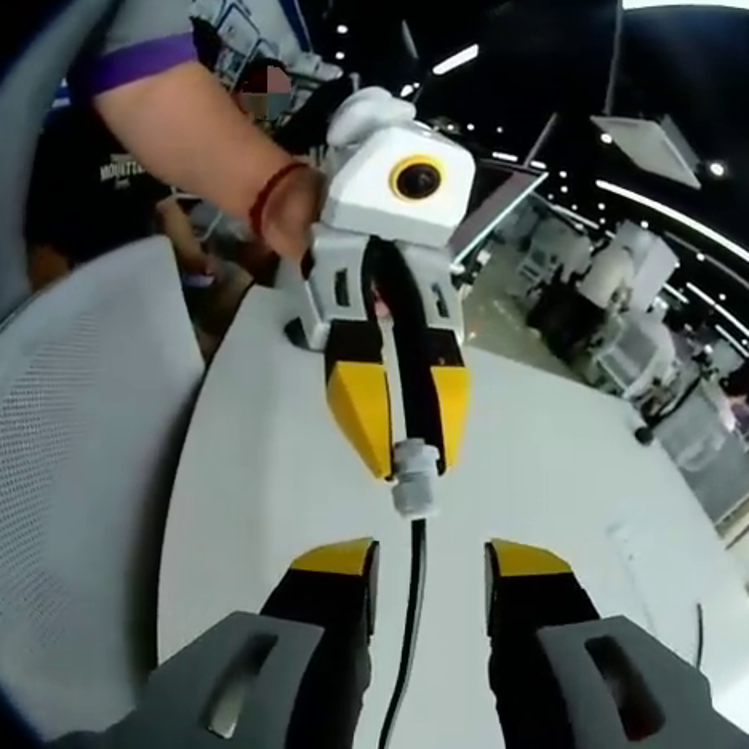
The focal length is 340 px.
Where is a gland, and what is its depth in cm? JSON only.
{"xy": [413, 469], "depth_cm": 12.9}
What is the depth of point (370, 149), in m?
0.13
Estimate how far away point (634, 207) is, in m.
3.89
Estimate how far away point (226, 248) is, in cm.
114.7
